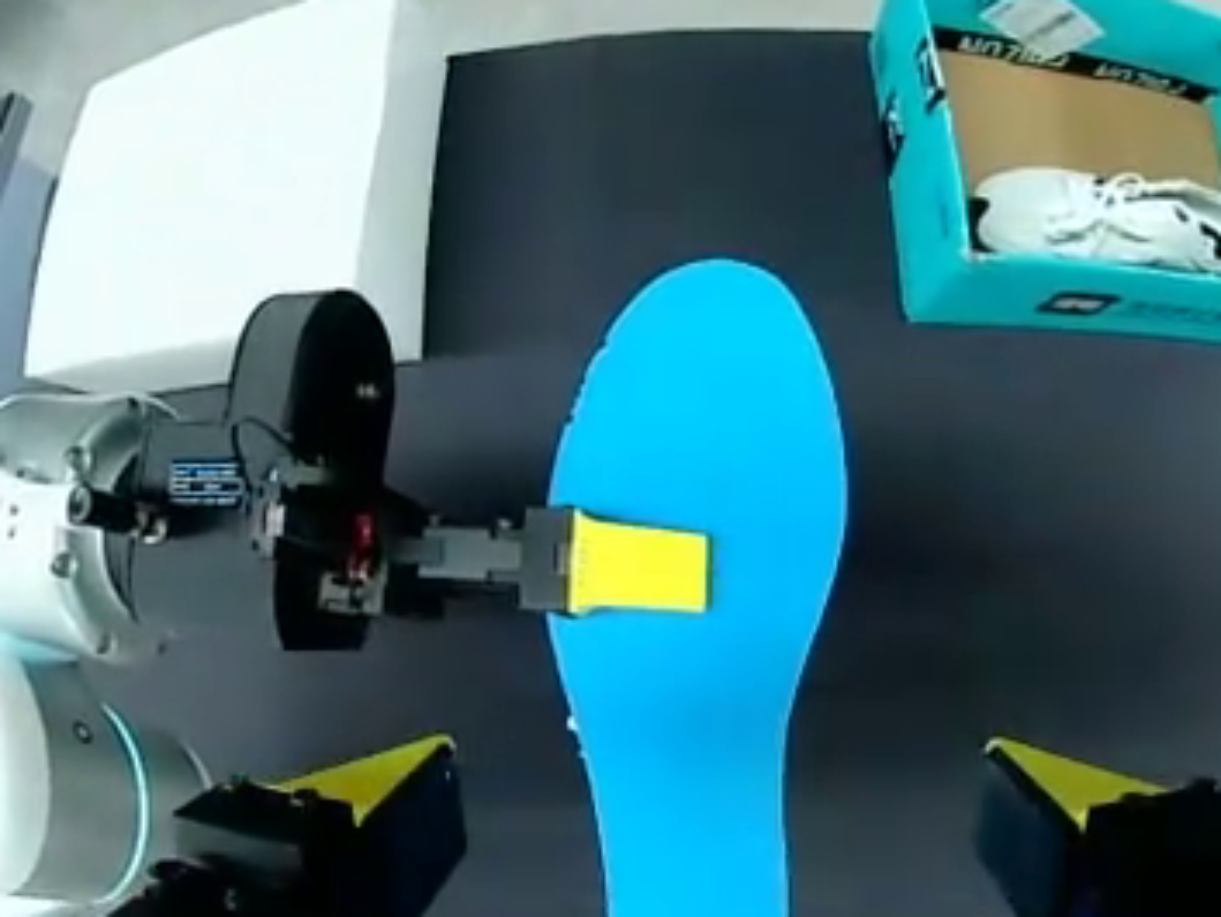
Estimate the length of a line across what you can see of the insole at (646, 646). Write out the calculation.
Physical span ≈ 7.4 cm
Endpoints: (551, 644), (810, 651)
Span in the image = √((810 − 551)² + (651 − 644)²) = 259 px
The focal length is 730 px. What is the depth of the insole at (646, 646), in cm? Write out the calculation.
Distance = focal length × physical span / span in the image = 730 × 7.4 / 259 = 20.9 cm
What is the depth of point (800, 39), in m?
0.586
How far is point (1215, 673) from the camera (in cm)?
56.7
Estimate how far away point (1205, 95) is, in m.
0.573
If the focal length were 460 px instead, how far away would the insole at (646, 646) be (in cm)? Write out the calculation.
Distance = focal length × physical span / span in the image = 460 × 7.4 / 259 = 13.1 cm
